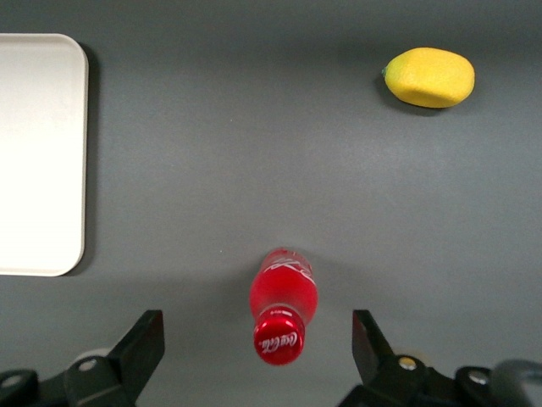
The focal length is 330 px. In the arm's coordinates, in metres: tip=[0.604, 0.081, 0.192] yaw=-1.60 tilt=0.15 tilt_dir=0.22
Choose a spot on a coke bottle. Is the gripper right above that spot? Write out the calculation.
Coke bottle: at (283, 305)
Spot straight below the gripper: (265, 283)
Gap right in the image ≈ 0.013 m
Gap up in the image ≈ -0.002 m
Image right, in the arm's axes = (cos(yaw), sin(yaw)) = (cos(-1.60), sin(-1.60)) = (-0.029, -1.000)
Image up, in the arm's axes = (-sin(yaw), cos(yaw)) = (1.000, -0.029)
Move = gap right * image right + gap up * image up = 0.013 * (-0.029, -1.000) + (-0.002) * (1.000, -0.029) = (-0.002, -0.013) m
Goal = tip + move = (0.604, 0.081) + (-0.002, -0.013) = (0.602, 0.068) m
Distance to move = sqrt((-0.002)^2 + (-0.013)^2) = 0.013 m
Lined up (within 0.02 m)? 0.013 < 0.02, so yes
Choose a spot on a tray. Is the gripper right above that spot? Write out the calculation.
Tray: at (34, 152)
Spot straight below the gripper: (265, 283)
Gap right in the image ≈ -0.270 m
Gap up in the image ≈ 0.121 m
Image right, in the arm's axes = (cos(yaw), sin(yaw)) = (cos(-1.60), sin(-1.60)) = (-0.029, -1.000)
Image up, in the arm's axes = (-sin(yaw), cos(yaw)) = (1.000, -0.029)
Move = gap right * image right + gap up * image up = -0.270 * (-0.029, -1.000) + 0.121 * (1.000, -0.029) = (0.129, 0.266) m
Goal = tip + move = (0.604, 0.081) + (0.129, 0.266) = (0.733, 0.347) m
Distance to move = sqrt(0.129^2 + 0.266^2) = 0.296 m
Lined up (within 0.02 m)? 0.296 >= 0.02, so no
